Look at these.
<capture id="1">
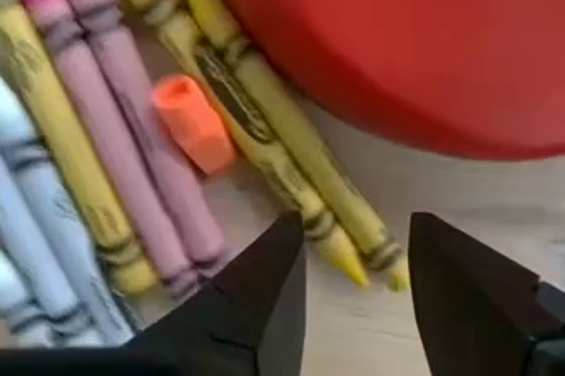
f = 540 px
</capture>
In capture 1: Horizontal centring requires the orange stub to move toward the right.
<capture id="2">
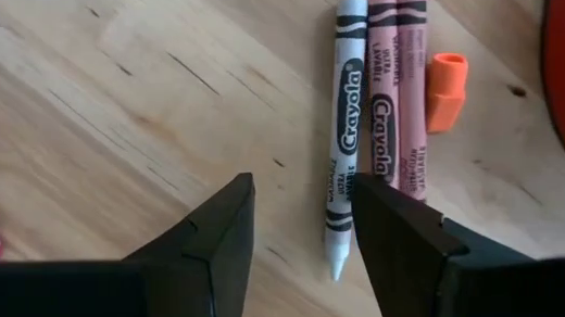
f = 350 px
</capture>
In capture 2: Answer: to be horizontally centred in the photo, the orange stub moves left.
